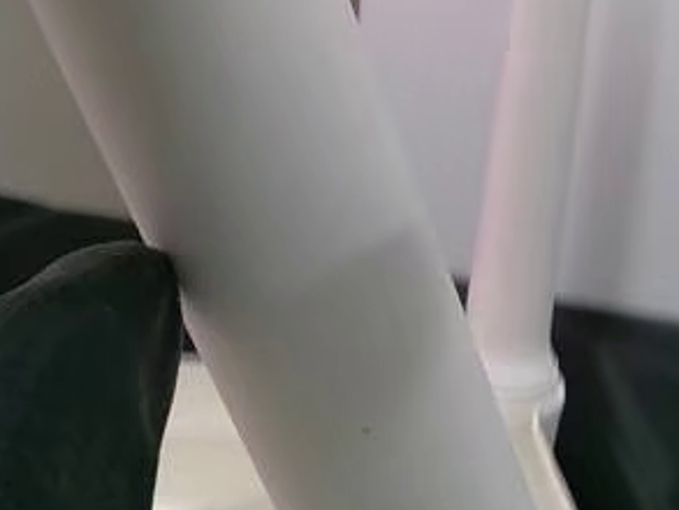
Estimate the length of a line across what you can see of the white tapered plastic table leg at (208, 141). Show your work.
True span: about 3.0 cm
Edge pixels: (120, 184), (367, 67)
Span in pixels = sqrt((367 - 120)^2 + (184 - 67)^2) = 273 px
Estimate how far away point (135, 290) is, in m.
0.085
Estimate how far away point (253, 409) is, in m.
0.111
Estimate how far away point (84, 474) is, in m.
0.069
